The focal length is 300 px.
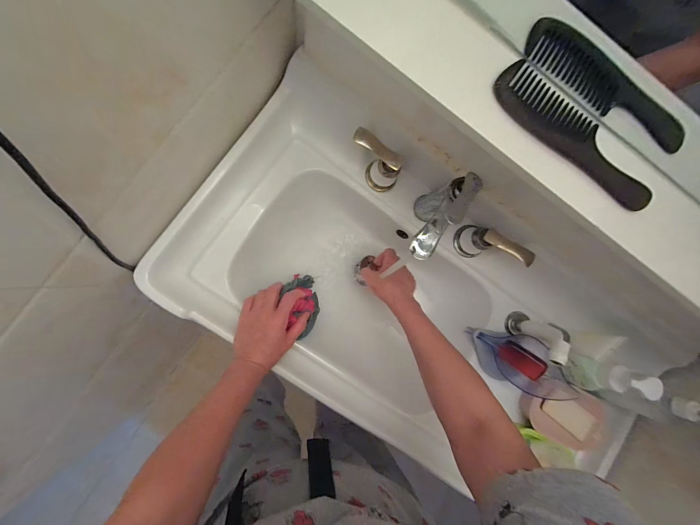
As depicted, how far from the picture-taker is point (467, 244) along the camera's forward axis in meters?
0.58

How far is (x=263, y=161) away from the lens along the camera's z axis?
0.54 metres

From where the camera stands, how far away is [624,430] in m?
0.57

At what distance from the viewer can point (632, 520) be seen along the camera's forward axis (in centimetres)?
23.2

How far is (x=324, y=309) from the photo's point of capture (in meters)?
0.64

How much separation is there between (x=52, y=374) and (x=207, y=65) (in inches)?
21.85

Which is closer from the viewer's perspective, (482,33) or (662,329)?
(482,33)

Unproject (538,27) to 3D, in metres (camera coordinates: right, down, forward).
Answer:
(0.183, -0.228, 0.289)

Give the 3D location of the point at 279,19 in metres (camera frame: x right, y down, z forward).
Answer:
(-0.099, -0.341, 0.417)

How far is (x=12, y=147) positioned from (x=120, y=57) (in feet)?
0.36

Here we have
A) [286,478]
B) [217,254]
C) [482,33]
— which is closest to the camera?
[482,33]

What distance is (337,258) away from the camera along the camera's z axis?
0.68m

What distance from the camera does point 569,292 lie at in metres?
0.59

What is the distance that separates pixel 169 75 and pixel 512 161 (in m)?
0.36

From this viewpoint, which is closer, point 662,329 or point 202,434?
point 202,434

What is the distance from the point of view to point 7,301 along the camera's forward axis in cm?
31.3

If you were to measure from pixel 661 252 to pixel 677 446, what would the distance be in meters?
0.43

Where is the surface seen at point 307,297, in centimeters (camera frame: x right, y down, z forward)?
(-7.9, 6.5, 56.0)

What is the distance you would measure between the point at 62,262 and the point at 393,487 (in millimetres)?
523

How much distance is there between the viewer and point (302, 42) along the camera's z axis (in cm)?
47.0

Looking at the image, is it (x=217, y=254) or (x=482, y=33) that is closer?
(x=482, y=33)

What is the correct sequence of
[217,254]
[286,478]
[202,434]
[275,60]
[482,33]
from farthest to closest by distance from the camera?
1. [217,254]
2. [275,60]
3. [286,478]
4. [202,434]
5. [482,33]

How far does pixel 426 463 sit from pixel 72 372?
65.9cm
